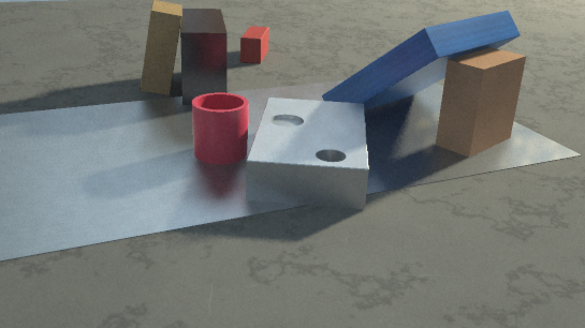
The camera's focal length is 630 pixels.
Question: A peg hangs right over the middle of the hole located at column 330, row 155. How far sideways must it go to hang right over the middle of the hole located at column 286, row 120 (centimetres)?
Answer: 6.7 cm

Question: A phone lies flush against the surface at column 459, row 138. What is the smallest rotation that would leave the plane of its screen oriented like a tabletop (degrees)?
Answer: 90°

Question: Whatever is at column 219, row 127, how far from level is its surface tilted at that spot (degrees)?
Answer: 89°

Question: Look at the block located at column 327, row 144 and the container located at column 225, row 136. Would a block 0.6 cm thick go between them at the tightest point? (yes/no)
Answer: yes

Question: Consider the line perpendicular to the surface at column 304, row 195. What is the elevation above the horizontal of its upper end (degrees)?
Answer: 0°

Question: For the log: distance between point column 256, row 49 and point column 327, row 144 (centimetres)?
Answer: 29.6 cm

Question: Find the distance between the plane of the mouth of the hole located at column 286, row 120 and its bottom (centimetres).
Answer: 0.3 cm

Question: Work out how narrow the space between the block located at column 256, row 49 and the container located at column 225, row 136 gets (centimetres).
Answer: 22.6 cm

